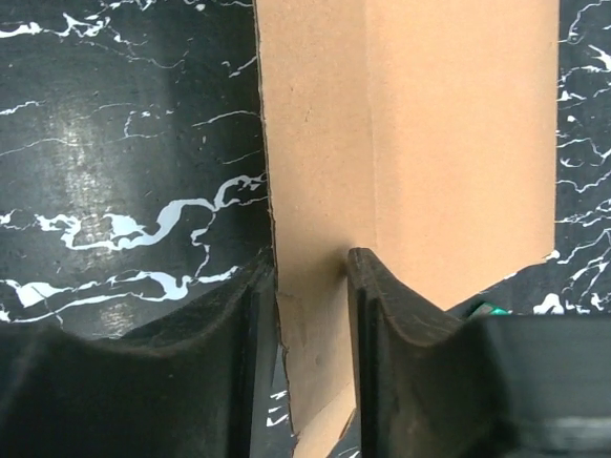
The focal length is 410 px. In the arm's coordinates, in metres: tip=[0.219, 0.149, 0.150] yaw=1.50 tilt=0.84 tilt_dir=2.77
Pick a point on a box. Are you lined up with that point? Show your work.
Box: pixel (409, 68)
Spot straight below the gripper: (314, 256)
Gap right in the image ≈ 0.046 m
Gap up in the image ≈ 0.073 m
Image right, in the arm's axes = (cos(yaw), sin(yaw)) = (cos(1.50), sin(1.50)) = (0.071, 0.997)
Image up, in the arm's axes = (-sin(yaw), cos(yaw)) = (-0.997, 0.071)
Move = gap right × image right + gap up × image up = 0.046 × (0.071, 0.997) + 0.073 × (-0.997, 0.071) = (-0.070, 0.051) m
Goal = tip + move = (0.219, 0.149) + (-0.070, 0.051) = (0.149, 0.200) m
Length of the move = √((-0.070)² + 0.051²) = 0.087 m
Lined up (within 0.02 m)? 0.087 ≥ 0.02, so no
